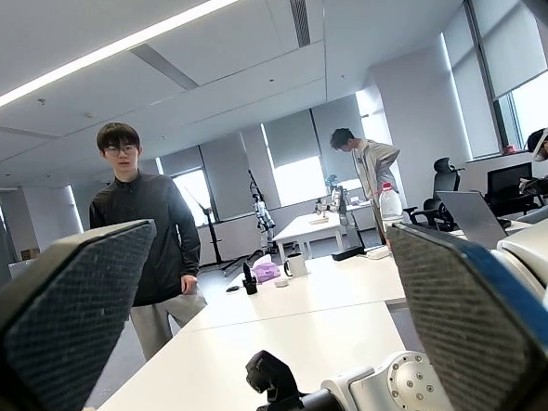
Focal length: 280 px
From the lens, pixel column 194, row 380 is about 65 cm away.
Measured in 3D, the distance from pixel column 344, row 267 to pixel column 113, row 130 is 124 cm.
Of pixel column 105, row 252 and pixel column 238, row 349, the one nearer the lens is pixel column 105, row 252.
When pixel column 197, row 404 and pixel column 489, row 355 are compared by distance to the camera, the closer is pixel column 489, row 355.
Pixel column 344, row 267 is at a depth of 124 cm.
The camera's distance to pixel column 113, row 130 comes out to 134 cm.
